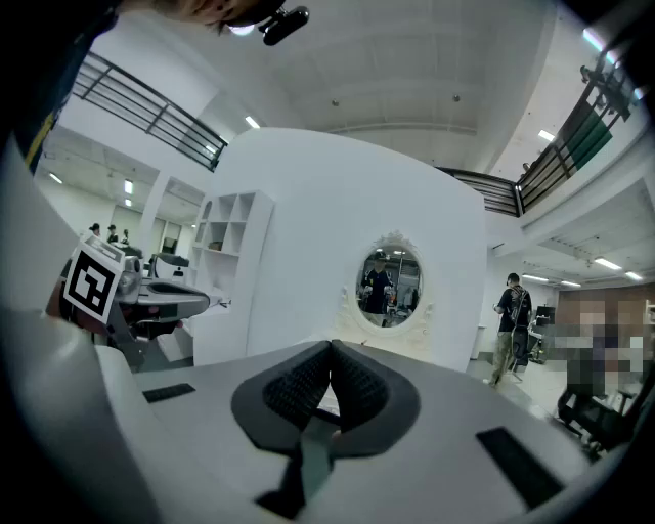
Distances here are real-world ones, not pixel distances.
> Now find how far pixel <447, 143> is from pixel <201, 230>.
About 545 centimetres
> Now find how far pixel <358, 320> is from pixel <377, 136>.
About 459 centimetres
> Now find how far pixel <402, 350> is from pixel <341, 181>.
About 143 centimetres
